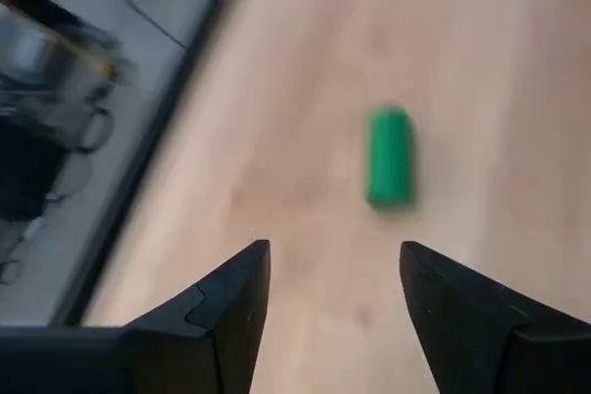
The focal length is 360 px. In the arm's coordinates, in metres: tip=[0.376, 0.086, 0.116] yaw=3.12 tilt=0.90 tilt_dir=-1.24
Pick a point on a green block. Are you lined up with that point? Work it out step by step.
Green block: pixel (391, 138)
Spot straight below the gripper: (403, 319)
Error right in the picture ≈ 0.011 m (measured parallel to the ground, though from here the point appears left of the landing spot)
Error up in the picture ≈ 0.106 m
Picture right, in the arm's axes = (cos(yaw), sin(yaw)) = (cos(3.12), sin(3.12)) = (-1.000, 0.022)
Picture up, in the arm's axes = (-sin(yaw), cos(yaw)) = (-0.022, -1.000)
Move = error right × picture right + error up × picture up = 0.011 × (-1.000, 0.022) + 0.106 × (-0.022, -1.000) = (-0.013, -0.106) m
New position = tip + move = (0.376, 0.086) + (-0.013, -0.106) = (0.363, -0.020) m
Distance to move = √((-0.013)² + (-0.106)²) = 0.107 m
Lined up (within 0.02 m)? 0.107 ≥ 0.02, so no
